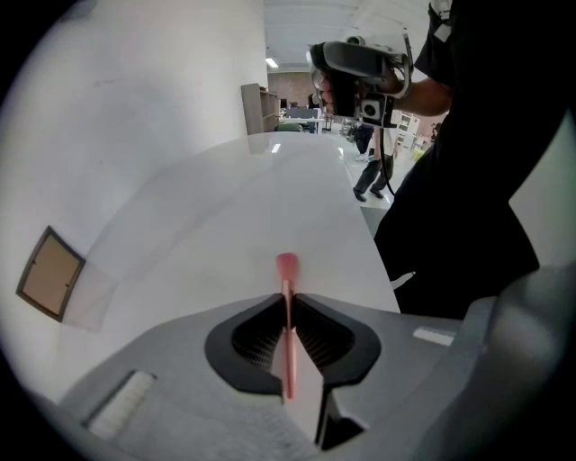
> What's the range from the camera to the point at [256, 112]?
Depth: 81.6 cm.
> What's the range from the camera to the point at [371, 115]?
Depth: 13.2 cm.
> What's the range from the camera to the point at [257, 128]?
Depth: 88.7 cm.
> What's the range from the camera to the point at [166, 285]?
Depth: 12.1 cm.
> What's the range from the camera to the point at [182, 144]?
Depth: 40.3 cm.
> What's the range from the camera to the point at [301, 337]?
Depth: 9.1 cm.
